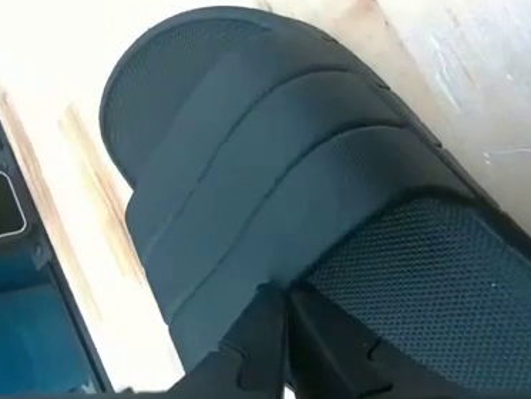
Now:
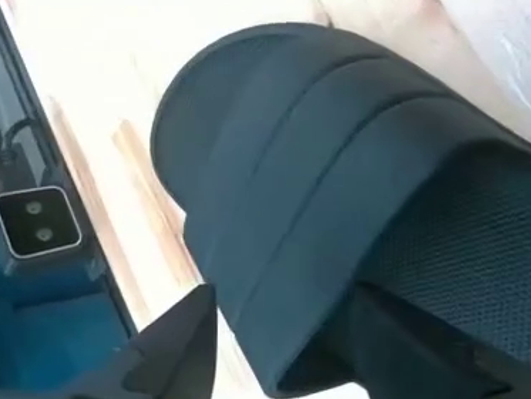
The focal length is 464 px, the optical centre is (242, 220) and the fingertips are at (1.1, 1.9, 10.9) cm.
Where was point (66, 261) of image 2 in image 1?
[10, 249]
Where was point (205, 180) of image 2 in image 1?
[156, 167]
